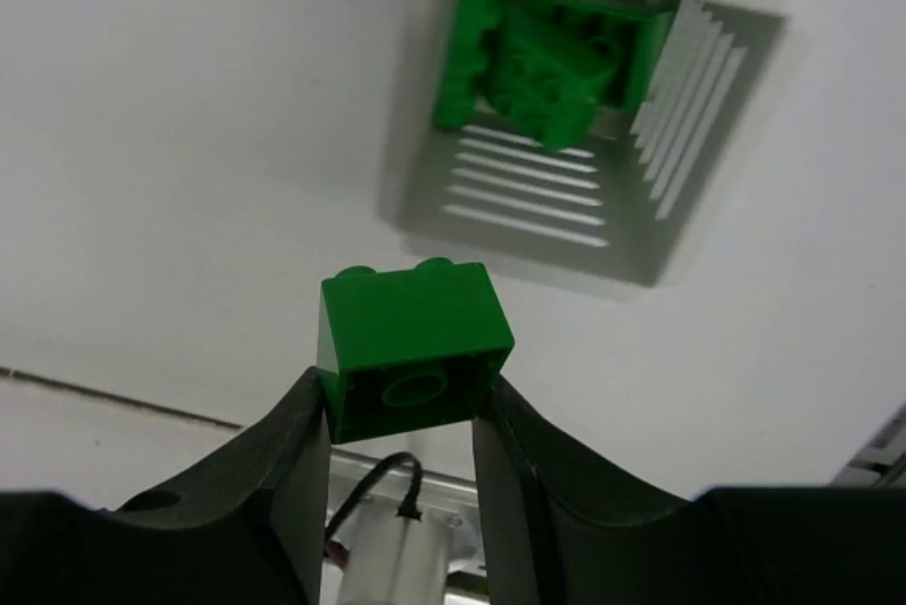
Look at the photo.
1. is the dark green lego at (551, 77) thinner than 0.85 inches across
No
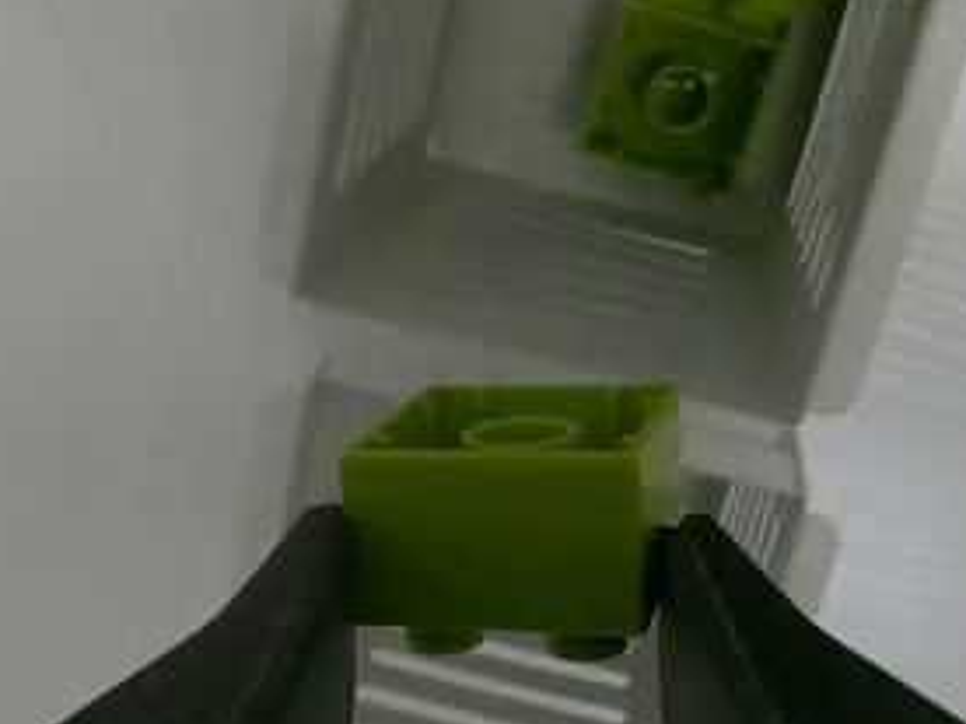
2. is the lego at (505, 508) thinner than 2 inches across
Yes
